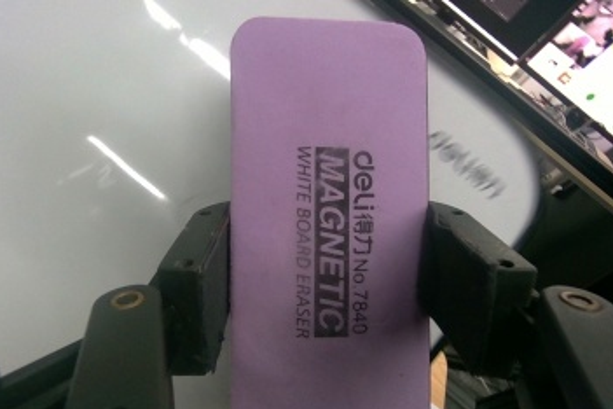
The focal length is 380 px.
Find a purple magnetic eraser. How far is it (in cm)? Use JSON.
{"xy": [330, 339], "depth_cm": 8.8}
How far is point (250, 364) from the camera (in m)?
0.088
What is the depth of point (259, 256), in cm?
8.7
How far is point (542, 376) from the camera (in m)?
0.063
